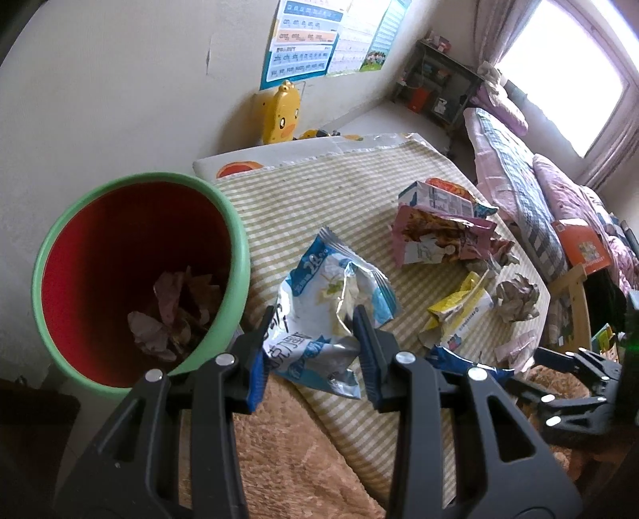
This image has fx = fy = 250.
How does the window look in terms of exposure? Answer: It is overexposed, appearing as a bright white area with no visible view outside.
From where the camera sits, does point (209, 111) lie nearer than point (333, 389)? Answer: no
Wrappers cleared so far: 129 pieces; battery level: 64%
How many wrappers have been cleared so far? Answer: 129 pieces
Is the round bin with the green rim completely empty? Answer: No, there are crumpled pieces of tissue or paper inside it.
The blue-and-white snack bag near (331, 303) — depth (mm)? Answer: 116 millimetres or so.
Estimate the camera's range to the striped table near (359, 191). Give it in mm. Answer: Maybe 341 millimetres.
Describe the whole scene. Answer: A black gripper reaches over a table with a checked cloth, where snack bags and crumpled wrappers are scattered. A green-rimmed bin with a red interior stands to the left, and calendar sheets hang on the wall. A bed with pink and blue checked bedding sits beside a bright window in the background.
